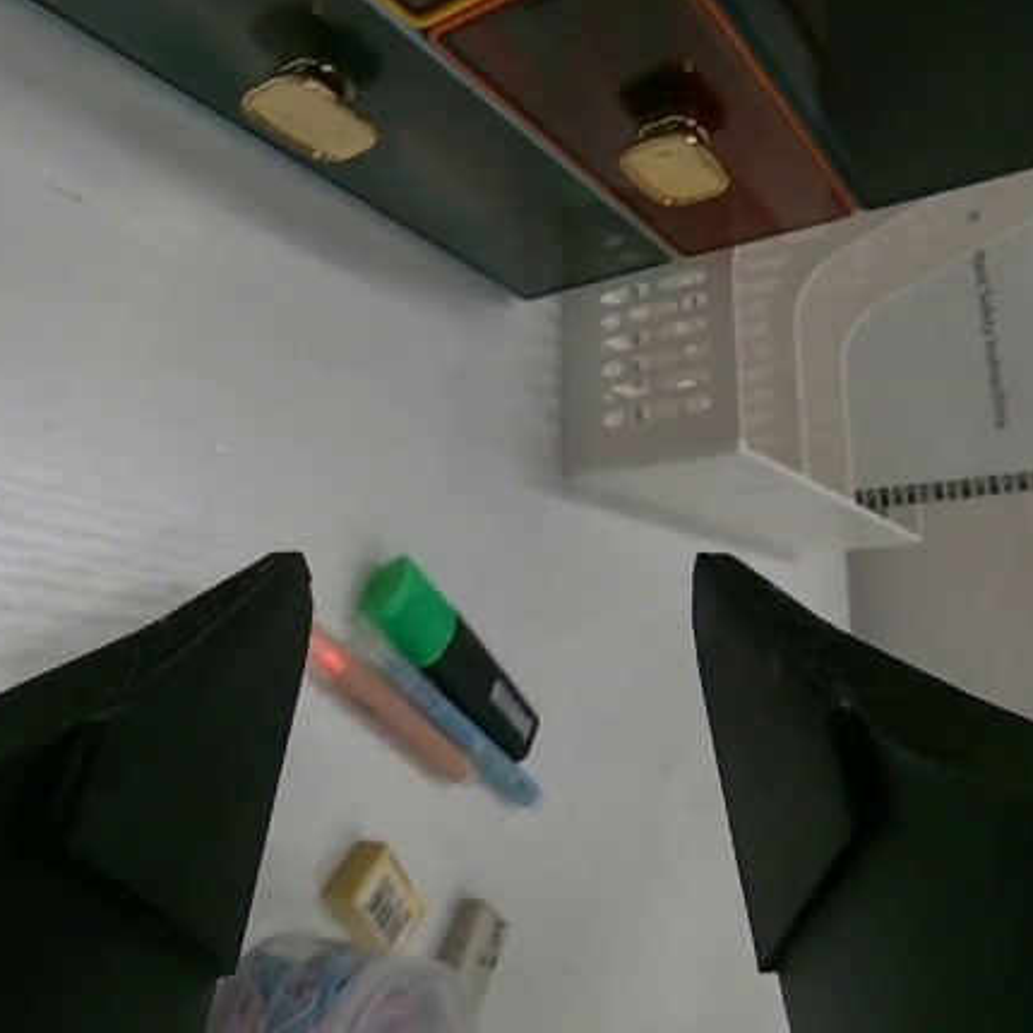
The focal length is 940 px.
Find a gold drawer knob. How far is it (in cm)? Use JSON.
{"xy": [301, 102], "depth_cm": 26.7}
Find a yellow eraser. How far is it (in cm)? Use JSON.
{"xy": [371, 894], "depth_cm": 29.8}
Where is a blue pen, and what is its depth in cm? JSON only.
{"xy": [510, 781], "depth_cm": 37.1}
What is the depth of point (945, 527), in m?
0.82
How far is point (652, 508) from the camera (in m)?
0.52
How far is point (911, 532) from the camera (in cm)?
64.3
